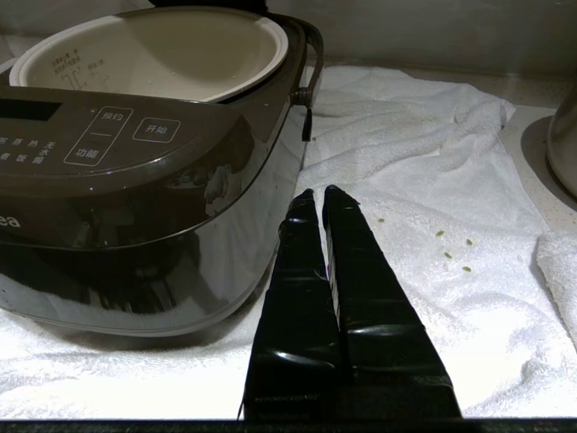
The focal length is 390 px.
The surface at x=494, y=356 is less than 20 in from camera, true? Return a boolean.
True
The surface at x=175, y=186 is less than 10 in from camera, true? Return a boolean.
True
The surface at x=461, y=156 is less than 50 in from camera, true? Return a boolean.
True
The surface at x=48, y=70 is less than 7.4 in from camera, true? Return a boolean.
False
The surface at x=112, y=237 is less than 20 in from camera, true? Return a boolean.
True
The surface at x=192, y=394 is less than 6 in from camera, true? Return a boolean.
False
